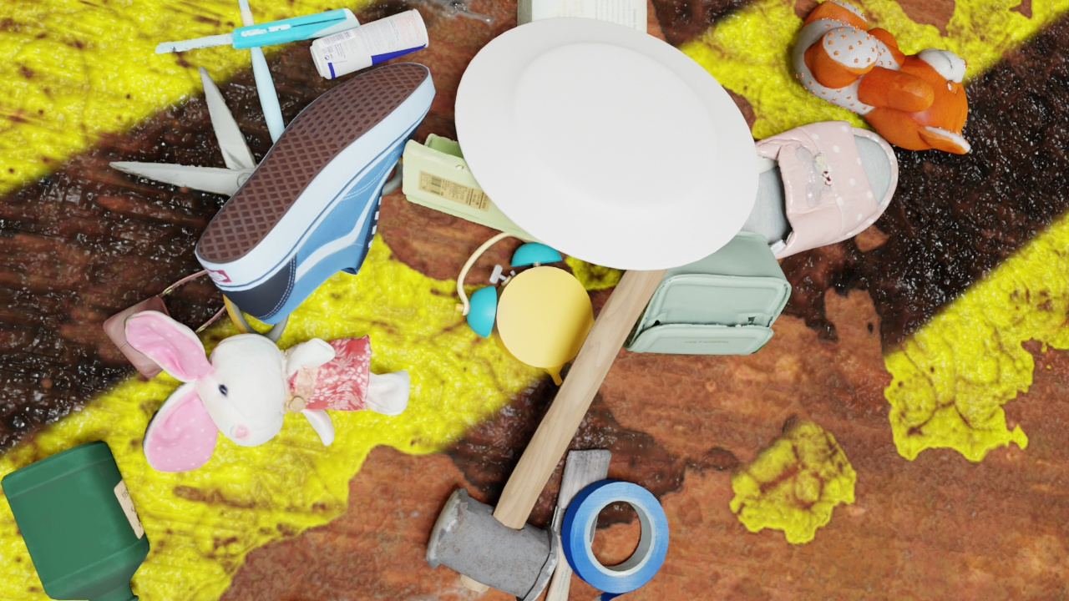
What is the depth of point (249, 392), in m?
0.528
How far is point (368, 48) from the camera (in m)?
0.627
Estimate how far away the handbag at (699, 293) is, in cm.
64.7
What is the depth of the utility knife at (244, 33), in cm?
62.0
